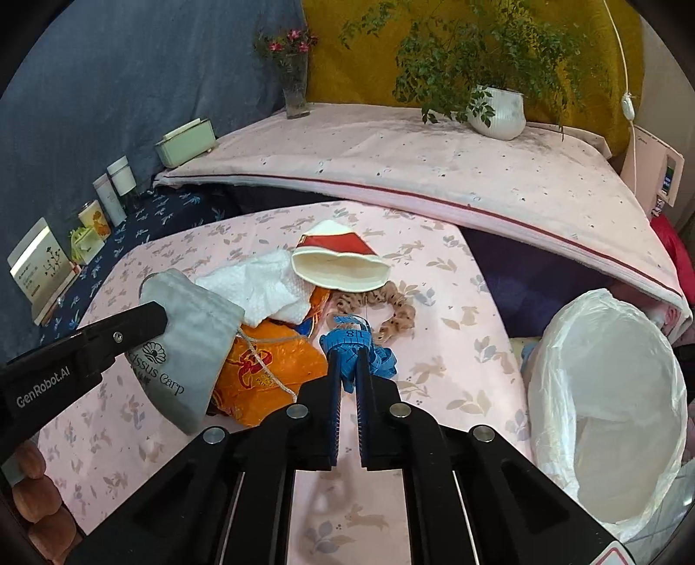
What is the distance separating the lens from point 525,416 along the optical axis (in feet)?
0.529

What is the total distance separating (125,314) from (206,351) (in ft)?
0.179

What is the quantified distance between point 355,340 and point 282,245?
247mm

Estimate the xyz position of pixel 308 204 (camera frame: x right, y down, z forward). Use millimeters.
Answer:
(-71, -153, 449)

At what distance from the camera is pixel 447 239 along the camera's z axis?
31.7 centimetres

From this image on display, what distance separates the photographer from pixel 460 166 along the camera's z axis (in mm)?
396

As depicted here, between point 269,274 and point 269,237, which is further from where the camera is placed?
point 269,237

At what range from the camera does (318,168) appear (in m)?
0.416

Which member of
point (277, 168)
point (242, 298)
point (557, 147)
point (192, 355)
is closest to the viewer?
point (192, 355)

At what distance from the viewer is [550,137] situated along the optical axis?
0.544 m

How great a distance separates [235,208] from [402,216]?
58.8cm

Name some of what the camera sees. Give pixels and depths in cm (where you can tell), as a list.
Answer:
- soft grey drawstring pouch (187, 343): 13.3 cm
- crumpled blue measuring tape (361, 343): 13.4 cm
- white-lined bin (617, 391)
- pink leaf-print cloth (456, 374): 19.9 cm

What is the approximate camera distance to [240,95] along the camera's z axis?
817 mm

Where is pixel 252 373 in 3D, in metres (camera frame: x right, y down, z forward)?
(-0.071, 0.059, 0.181)

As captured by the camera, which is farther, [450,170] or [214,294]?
[450,170]

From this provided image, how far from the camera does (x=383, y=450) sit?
0.068m

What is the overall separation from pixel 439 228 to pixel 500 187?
0.416 feet

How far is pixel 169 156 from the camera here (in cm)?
62.0
